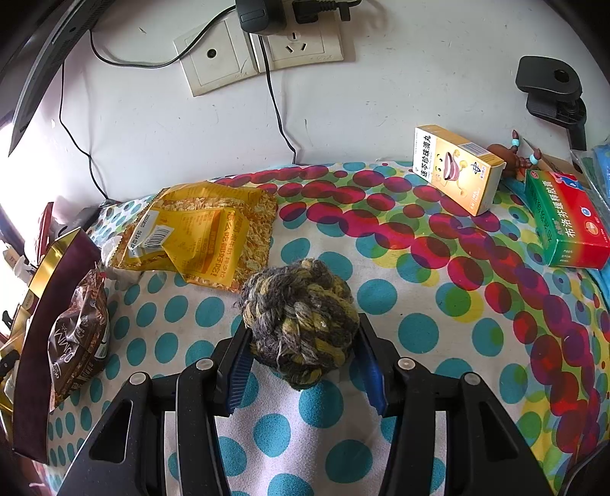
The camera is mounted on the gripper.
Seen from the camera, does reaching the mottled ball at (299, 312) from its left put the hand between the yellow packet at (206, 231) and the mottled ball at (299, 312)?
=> yes
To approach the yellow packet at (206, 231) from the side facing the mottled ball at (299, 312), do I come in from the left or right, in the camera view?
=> right
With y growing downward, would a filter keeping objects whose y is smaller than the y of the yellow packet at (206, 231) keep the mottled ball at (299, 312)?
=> no
